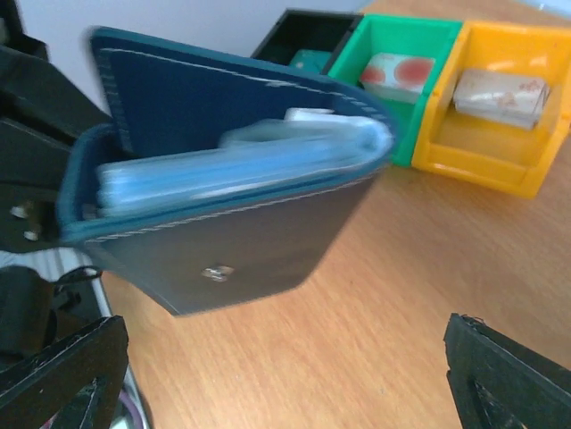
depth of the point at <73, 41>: 47 centimetres
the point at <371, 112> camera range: 9 centimetres
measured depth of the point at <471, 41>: 40 centimetres
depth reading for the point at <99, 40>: 8 centimetres
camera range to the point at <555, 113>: 33 centimetres
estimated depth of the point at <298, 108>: 9 centimetres
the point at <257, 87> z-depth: 9 centimetres
